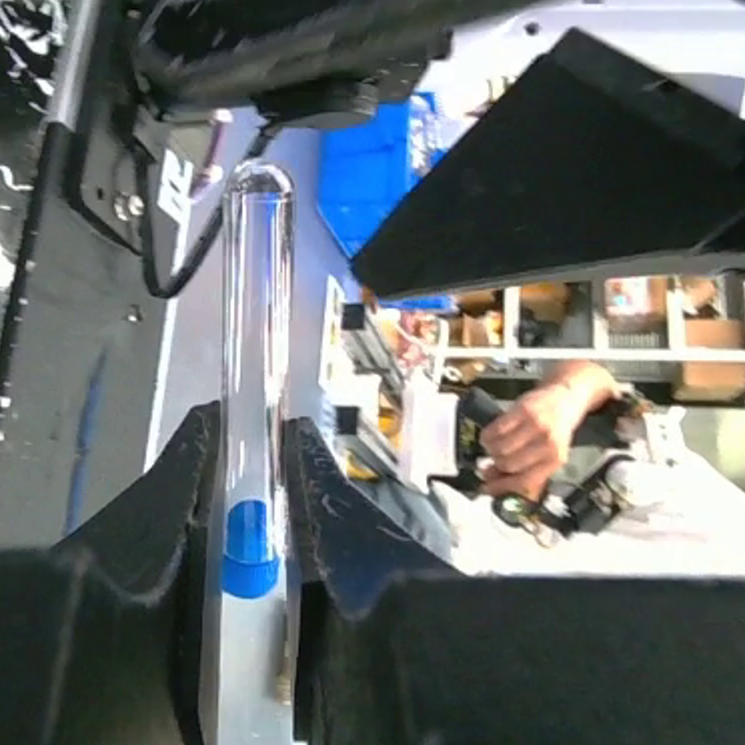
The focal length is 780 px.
Reading the photo row by row from the top, which of the blue-capped test tube or the blue cap located at 251,565 would you reach first?
A. the blue cap
B. the blue-capped test tube
B
Would a line sliding down from the top of the photo reach the blue-capped test tube before the blue cap located at 251,565?
A. no
B. yes
B
